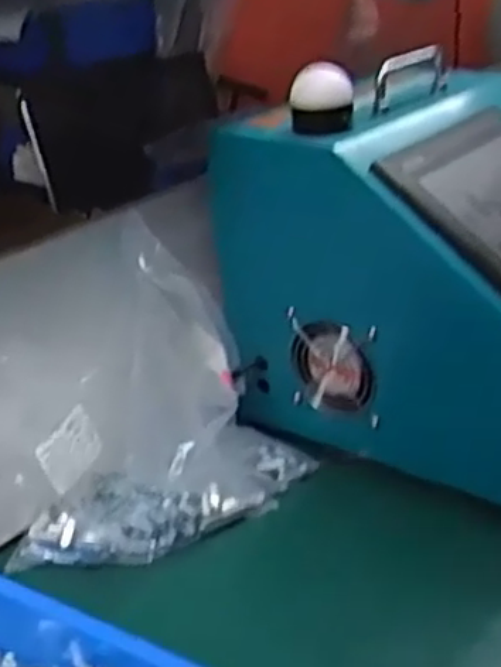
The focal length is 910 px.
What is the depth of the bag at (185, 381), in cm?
71.7
